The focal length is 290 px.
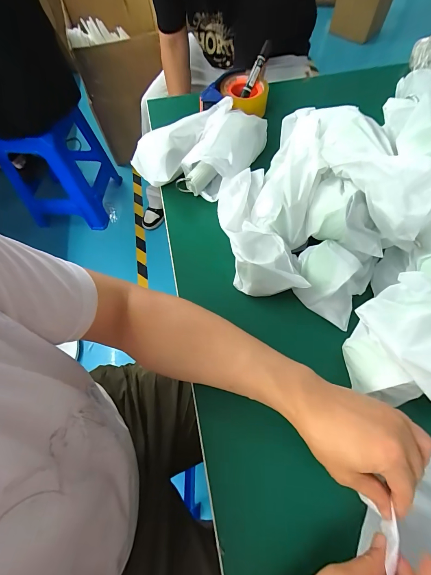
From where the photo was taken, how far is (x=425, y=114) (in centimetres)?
31.4

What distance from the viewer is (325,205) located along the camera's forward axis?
1.282 ft

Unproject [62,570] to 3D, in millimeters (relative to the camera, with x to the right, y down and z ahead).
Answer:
(-134, 247, 255)

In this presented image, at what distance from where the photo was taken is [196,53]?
1015 millimetres

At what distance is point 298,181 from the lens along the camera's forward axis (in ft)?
1.307

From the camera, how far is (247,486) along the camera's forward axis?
330 mm

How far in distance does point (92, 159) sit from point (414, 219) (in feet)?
5.435

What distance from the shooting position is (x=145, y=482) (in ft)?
1.561

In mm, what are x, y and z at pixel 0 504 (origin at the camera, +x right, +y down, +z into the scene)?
(-154, 156, 209)

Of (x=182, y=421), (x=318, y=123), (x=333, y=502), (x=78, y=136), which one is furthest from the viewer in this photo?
(x=78, y=136)

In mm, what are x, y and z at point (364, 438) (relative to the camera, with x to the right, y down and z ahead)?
(132, 134, 259)

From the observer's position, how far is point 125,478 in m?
0.368

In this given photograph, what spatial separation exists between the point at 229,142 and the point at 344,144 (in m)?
0.179

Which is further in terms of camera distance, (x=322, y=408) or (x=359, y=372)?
(x=359, y=372)

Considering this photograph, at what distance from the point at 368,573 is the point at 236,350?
0.701 feet

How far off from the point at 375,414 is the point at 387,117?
396 mm

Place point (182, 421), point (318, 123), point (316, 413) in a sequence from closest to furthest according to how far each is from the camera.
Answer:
point (316, 413) → point (318, 123) → point (182, 421)

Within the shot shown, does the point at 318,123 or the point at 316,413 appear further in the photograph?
the point at 318,123

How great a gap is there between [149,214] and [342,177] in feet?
3.967

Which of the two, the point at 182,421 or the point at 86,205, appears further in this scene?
the point at 86,205

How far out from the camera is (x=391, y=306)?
32.5cm

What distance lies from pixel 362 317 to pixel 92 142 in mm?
1536

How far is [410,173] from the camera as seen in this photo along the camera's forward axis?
0.305 metres
